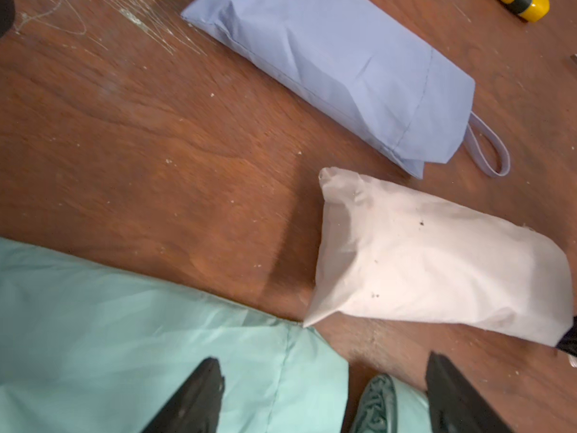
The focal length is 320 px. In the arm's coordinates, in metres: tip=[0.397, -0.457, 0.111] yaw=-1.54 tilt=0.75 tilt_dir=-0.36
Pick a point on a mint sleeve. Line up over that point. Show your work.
Mint sleeve: at (74, 336)
Where the gripper would land: (278, 322)
Offset right in the image ≈ -0.085 m
Offset up in the image ≈ 0.000 m
Image right, in the arm's axes = (cos(yaw), sin(yaw)) = (cos(-1.54), sin(-1.54)) = (0.031, -1.000)
Image up, in the arm's axes = (-sin(yaw), cos(yaw)) = (1.000, 0.031)
Move = offset right × image right + offset up × image up = -0.085 × (0.031, -1.000) + 0.000 × (1.000, 0.031) = (-0.003, 0.085) m
Target = tip + move = (0.397, -0.457) + (-0.003, 0.085) = (0.394, -0.372) m
Distance to move = √((-0.003)² + 0.085²) = 0.085 m
Lined up to begin with (within 0.02 m)? 0.085 ≥ 0.02, so no
